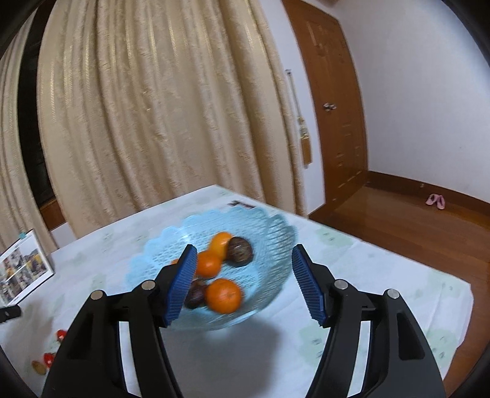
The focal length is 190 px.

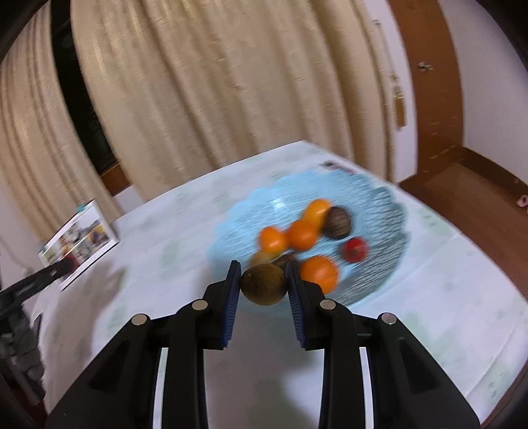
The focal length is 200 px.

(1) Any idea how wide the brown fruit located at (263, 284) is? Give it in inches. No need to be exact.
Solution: 1in
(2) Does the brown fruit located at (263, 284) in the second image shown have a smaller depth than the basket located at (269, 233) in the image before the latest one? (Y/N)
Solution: Y
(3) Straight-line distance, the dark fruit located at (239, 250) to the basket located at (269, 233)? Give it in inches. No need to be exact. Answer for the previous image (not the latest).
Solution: 2in
